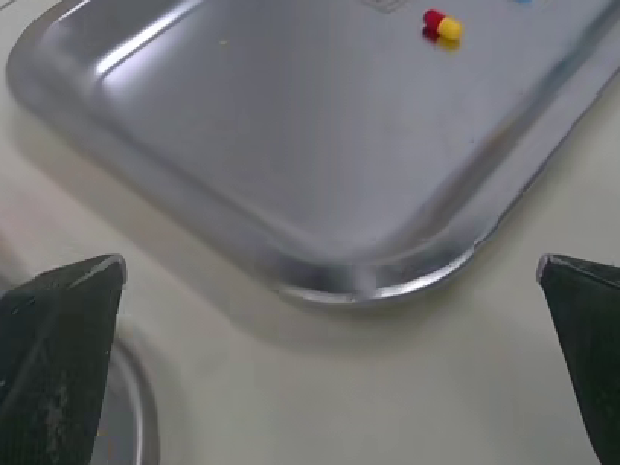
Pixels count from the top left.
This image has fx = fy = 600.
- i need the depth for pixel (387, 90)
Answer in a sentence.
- Its depth is about 0.240 m.
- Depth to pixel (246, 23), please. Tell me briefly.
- Maybe 0.275 m.
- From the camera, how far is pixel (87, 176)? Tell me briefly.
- 0.228 m or so.
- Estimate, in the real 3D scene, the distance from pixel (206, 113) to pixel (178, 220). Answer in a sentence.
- I get 0.075 m.
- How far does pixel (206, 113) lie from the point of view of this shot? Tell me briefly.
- 0.241 m from the camera.
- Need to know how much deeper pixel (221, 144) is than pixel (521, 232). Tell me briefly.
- 0.033 m behind.
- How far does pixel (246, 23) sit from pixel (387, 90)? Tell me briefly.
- approx 0.081 m
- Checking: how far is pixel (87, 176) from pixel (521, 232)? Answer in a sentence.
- My estimate is 0.159 m.
